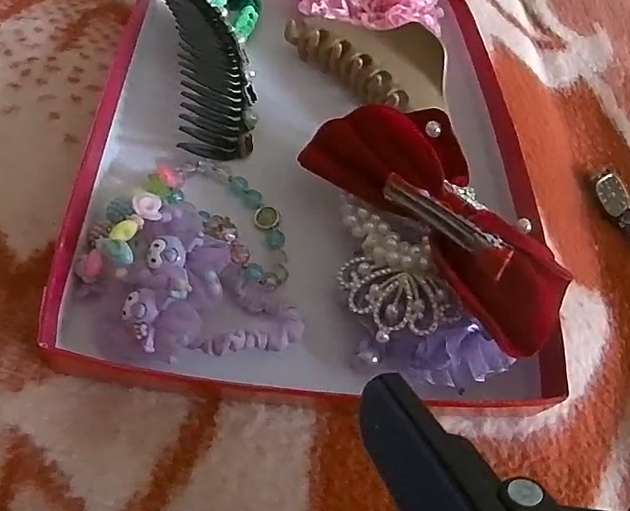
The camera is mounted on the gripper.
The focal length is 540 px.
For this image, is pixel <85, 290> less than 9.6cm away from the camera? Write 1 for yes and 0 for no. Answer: 0
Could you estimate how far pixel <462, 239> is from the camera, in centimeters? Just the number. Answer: 20.4
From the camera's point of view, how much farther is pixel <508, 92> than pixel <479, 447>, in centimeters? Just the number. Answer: 12.5
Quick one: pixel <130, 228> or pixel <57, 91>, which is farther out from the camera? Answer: pixel <57, 91>
